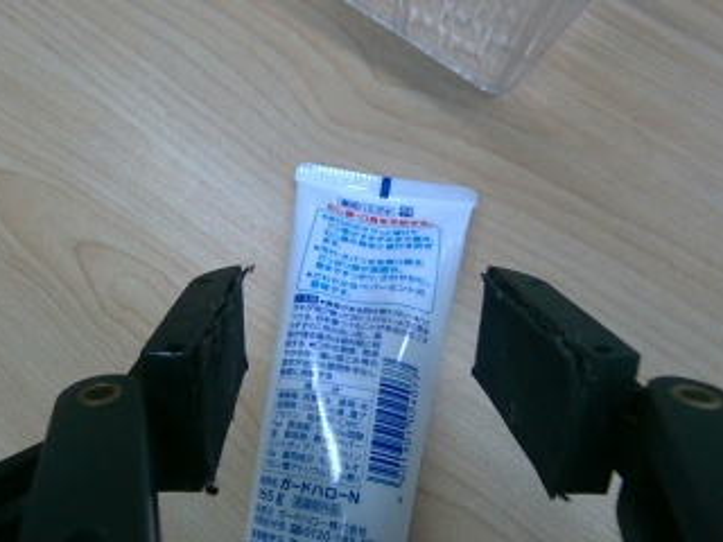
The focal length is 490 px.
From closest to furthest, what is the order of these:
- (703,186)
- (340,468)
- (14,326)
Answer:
(340,468) → (14,326) → (703,186)

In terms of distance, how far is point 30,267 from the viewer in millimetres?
165

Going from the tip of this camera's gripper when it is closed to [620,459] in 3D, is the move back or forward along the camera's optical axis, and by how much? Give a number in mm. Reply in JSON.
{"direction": "back", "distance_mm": 40}

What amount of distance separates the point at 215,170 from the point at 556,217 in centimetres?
12.3

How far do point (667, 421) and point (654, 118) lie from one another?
0.528 ft

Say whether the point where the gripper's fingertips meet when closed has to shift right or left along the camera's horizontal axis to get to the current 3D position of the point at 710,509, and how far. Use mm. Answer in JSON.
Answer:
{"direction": "right", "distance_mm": 36}

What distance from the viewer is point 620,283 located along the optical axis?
0.171 m

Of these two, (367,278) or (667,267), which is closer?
(367,278)

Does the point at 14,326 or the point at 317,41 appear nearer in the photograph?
the point at 14,326

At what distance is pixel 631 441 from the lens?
7.0 cm

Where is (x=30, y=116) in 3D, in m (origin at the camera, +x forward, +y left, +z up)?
(0.181, 0.130, 0.061)

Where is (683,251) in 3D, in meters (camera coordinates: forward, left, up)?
(0.175, -0.108, 0.007)

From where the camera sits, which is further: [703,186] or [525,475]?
[703,186]

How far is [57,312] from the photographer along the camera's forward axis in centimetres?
16.1

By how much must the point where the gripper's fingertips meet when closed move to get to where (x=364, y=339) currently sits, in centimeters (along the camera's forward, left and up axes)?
(3.0, -0.2, -1.4)

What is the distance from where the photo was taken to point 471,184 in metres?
0.179

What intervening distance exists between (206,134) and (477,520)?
6.30 inches

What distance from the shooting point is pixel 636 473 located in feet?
0.227

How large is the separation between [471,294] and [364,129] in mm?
72

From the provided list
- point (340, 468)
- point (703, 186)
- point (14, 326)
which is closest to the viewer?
point (340, 468)

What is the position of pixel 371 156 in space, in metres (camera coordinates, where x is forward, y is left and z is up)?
(0.181, -0.003, 0.042)

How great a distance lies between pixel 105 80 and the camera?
0.187 meters

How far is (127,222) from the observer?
0.171 m

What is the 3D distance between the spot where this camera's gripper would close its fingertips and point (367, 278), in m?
0.038

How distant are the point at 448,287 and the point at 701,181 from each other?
103 mm

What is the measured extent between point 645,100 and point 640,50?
0.87 inches

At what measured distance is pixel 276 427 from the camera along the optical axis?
138 mm
